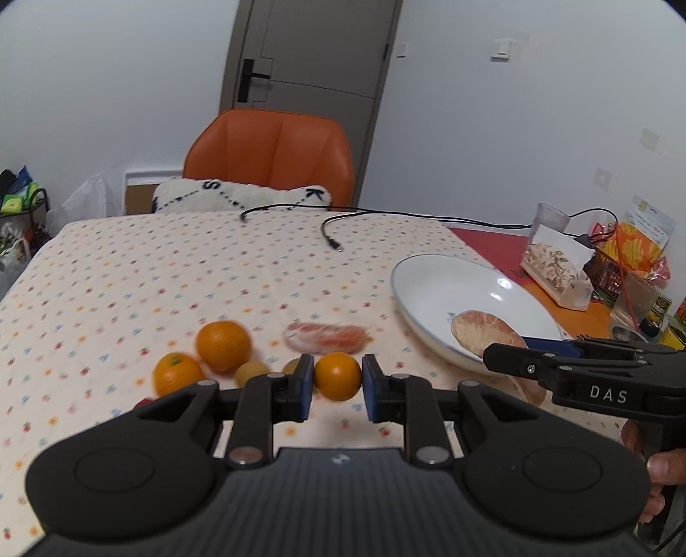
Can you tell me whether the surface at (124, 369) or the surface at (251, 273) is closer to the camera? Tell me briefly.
Pretty sure it's the surface at (124, 369).
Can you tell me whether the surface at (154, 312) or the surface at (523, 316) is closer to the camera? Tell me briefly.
Pretty sure it's the surface at (154, 312).
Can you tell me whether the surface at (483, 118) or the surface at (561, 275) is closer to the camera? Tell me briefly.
Pretty sure it's the surface at (561, 275).
